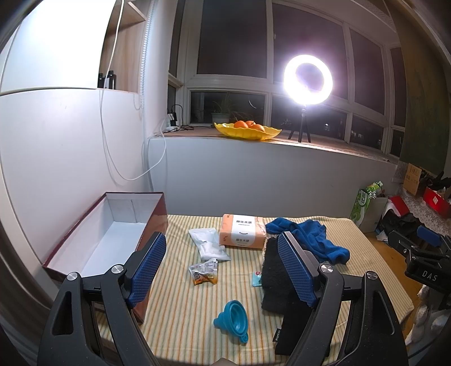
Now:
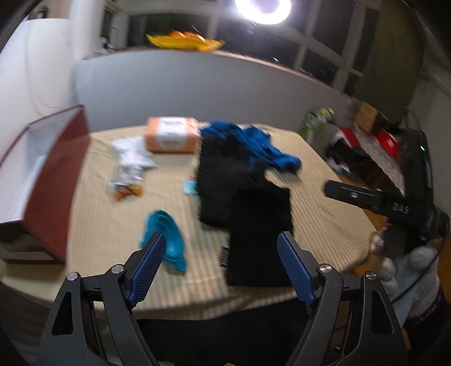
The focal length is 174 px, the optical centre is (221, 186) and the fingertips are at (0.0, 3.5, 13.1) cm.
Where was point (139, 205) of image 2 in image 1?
[214, 291]
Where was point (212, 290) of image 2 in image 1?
[262, 356]
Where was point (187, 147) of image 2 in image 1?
[256, 244]
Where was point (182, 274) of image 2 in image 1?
[243, 344]
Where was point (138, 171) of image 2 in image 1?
[214, 263]
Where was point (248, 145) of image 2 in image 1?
[305, 242]
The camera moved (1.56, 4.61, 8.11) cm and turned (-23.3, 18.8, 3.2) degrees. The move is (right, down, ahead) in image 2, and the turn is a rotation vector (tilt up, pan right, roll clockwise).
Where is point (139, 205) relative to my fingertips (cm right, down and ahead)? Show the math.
Match in image 1: (214, 291)
Lens distortion: too large to triangulate
Depth ≈ 23.9 cm
Right of the camera ≈ -12.3 cm
Down from the camera ≈ 2.8 cm
Offset = (right, down, depth) − fingertips = (-12.3, 2.8, 23.9) − (0.0, 3.5, 13.1) = (-12.3, -0.7, 10.8) cm
Would closing now pinch that exact spot? no
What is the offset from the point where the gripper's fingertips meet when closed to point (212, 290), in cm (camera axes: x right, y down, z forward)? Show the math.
Match in image 1: (262, 356)
Lens distortion: too large to triangulate
Depth ≈ 17.6 cm
Right of the camera ≈ -1.1 cm
Down from the camera ≈ 12.0 cm
Offset = (right, down, depth) − fingertips = (-1.1, 12.0, 17.6) − (0.0, 3.5, 13.1) = (-1.1, 8.5, 4.5) cm
Would closing now pinch that exact spot? no
